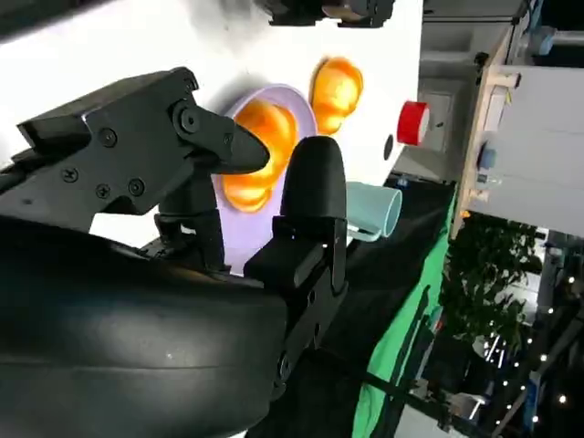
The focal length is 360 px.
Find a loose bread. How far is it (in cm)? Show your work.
Position in the image: (336, 87)
Edge pixels: (311, 94), (360, 98)
Span in the image = sqrt((360 - 311)^2 + (98 - 94)^2) = 49 px
Actual span ≈ 6.3 cm
Distance from the camera = focal length * actual span / span in the image = 360 * 6.3 / 49 = 46.3 cm
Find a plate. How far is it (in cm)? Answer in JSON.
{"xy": [246, 242], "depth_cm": 38.4}
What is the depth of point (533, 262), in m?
3.892
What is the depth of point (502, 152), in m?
2.150
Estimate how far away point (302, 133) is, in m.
0.406
